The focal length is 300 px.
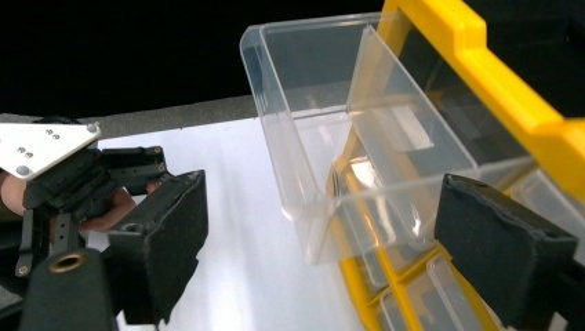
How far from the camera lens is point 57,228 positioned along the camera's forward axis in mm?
246

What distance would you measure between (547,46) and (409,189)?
11.7 centimetres

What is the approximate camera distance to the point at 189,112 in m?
1.239

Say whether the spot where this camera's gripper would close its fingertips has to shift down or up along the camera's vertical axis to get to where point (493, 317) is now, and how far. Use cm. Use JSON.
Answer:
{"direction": "down", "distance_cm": 7.6}

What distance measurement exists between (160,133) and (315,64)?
0.368 m

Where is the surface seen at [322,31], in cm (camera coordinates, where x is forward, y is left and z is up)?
(17.7, -1.8, 8.0)

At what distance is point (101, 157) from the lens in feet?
0.920

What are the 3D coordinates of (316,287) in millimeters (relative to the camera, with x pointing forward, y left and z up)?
(370, -30, -151)

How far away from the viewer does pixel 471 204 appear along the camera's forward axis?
0.081 meters

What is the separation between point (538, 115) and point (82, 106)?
1.324 m

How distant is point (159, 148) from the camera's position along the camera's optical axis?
0.305m

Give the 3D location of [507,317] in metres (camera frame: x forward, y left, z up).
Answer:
(0.070, -0.051, -0.036)

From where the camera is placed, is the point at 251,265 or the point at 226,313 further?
the point at 251,265

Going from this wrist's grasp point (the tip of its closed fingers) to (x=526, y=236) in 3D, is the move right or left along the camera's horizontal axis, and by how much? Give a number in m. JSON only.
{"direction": "right", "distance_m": 0.042}

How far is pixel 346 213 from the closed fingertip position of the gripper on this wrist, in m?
0.018

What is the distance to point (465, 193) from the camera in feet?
0.272

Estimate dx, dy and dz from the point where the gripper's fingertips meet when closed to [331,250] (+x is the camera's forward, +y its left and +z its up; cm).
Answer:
(3.7, -1.1, -3.6)

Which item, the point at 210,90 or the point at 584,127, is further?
the point at 210,90

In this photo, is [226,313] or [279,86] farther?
[226,313]

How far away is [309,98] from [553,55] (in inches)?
5.34

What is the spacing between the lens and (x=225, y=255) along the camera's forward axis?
385 millimetres

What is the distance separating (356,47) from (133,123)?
122.8 centimetres

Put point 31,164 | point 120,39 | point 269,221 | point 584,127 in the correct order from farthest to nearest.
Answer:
point 120,39
point 269,221
point 31,164
point 584,127

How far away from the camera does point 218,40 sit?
38.24 inches

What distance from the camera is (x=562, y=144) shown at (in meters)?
0.105

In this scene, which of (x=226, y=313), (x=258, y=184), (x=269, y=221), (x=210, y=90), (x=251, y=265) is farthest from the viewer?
(x=210, y=90)

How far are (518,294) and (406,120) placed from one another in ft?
0.368
